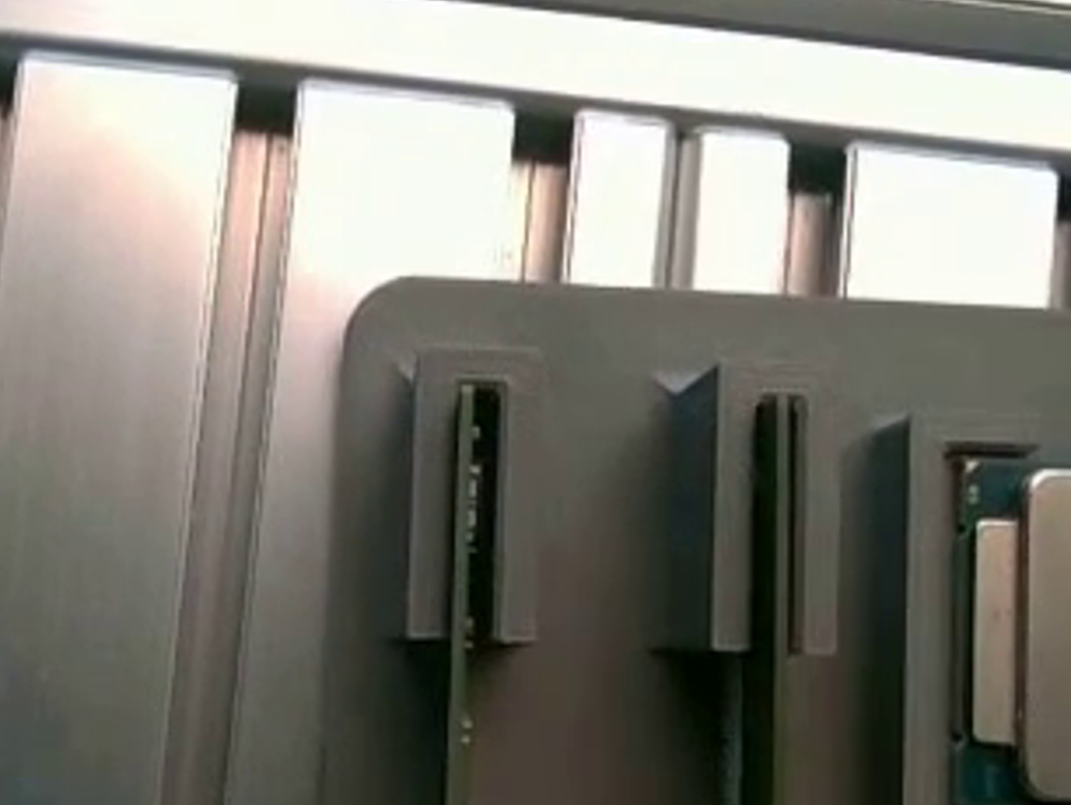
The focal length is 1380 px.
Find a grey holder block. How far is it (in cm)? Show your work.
Location: (722, 411)
Edges: (754, 365), (754, 642)
Apparent size = 642 - 365 = 277 px
Physical size ≈ 3.3 cm
Distance = focal length · physical size / apparent size = 1380 · 3.3 / 277 = 16.4 cm
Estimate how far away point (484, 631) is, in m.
0.164
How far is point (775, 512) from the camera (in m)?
0.163
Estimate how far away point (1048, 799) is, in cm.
17.4
